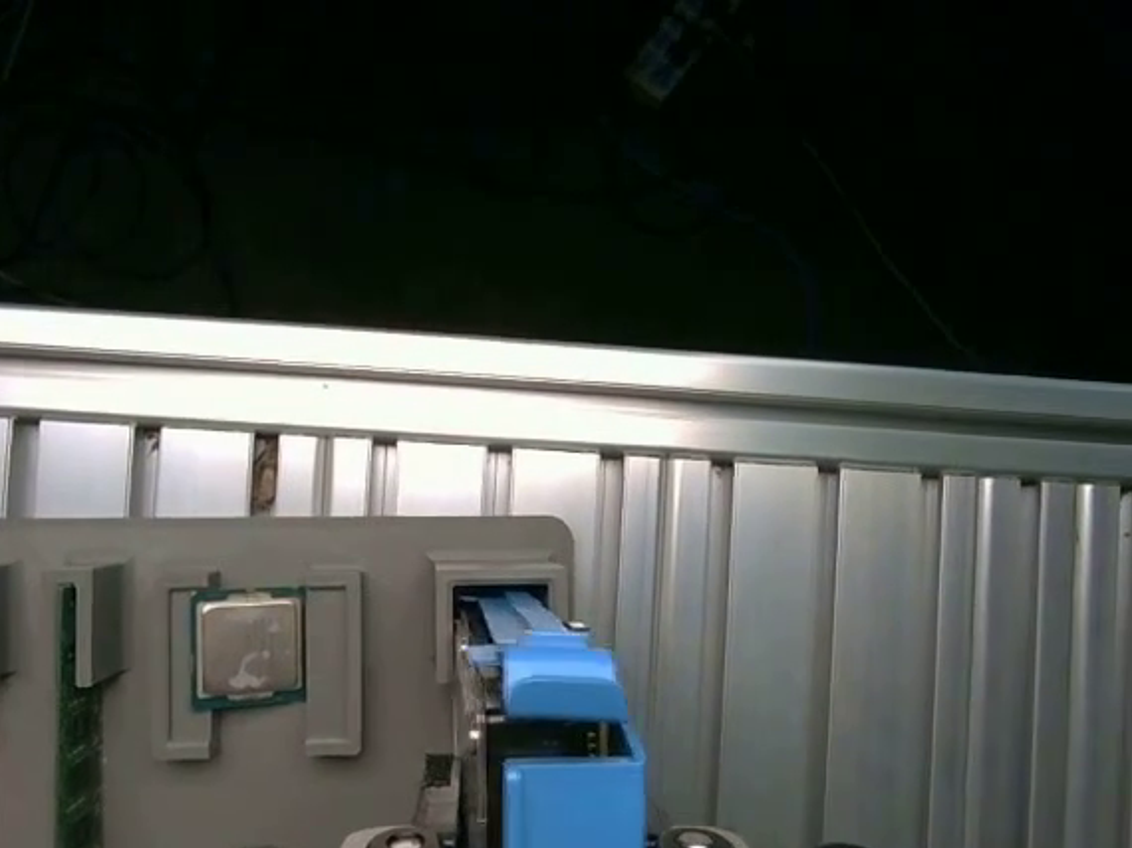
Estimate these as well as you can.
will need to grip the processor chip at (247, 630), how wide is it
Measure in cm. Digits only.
3.3

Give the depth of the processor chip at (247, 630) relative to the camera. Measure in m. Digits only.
0.249

